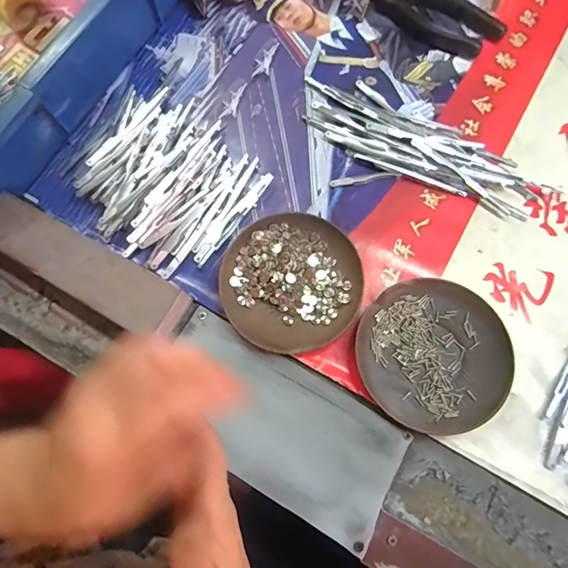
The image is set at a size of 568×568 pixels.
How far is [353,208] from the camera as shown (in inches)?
14.27

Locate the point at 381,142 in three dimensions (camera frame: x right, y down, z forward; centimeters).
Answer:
(8.7, -12.8, 36.6)

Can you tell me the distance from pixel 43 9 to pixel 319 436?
0.50 m

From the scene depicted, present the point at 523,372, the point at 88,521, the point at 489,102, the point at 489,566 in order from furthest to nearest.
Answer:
the point at 489,102 → the point at 523,372 → the point at 489,566 → the point at 88,521

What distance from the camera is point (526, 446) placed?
305 millimetres

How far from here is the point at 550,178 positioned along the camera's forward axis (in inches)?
14.14

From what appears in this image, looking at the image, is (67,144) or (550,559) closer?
(550,559)

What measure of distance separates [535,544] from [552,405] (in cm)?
9.9

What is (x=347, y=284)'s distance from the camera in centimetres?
33.2

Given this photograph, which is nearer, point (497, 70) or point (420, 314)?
point (420, 314)

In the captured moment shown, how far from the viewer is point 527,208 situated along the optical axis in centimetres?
35.6

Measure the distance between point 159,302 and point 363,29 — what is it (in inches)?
13.30

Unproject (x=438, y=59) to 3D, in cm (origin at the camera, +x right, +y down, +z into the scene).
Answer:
(15.2, -22.0, 39.8)

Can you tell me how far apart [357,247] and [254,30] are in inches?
10.07

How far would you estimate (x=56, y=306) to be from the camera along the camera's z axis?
0.35 meters

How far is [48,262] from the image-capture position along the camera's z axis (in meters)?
0.33

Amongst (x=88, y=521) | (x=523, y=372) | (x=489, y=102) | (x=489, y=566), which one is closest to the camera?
(x=88, y=521)

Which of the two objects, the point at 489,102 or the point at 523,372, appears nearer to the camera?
the point at 523,372

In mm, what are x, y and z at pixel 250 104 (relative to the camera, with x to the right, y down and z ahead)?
(-33, -175, 395)

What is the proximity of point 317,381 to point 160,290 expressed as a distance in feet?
0.47

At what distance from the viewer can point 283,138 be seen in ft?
1.26

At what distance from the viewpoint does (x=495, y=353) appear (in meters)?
0.32

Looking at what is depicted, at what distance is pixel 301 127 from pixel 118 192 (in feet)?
0.59
